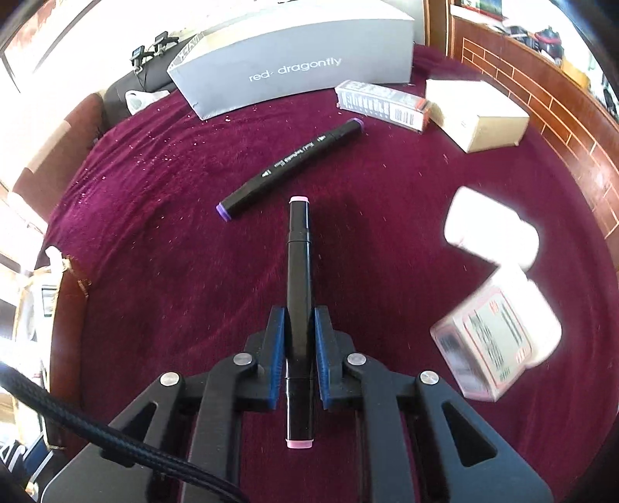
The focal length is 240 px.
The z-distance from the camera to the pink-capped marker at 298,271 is 125 millimetres.
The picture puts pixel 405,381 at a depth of 70 millimetres.
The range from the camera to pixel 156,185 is 227 millimetres.
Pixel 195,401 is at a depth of 63 millimetres.
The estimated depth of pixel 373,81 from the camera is 226 millimetres.
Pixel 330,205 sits 162 millimetres from the camera.
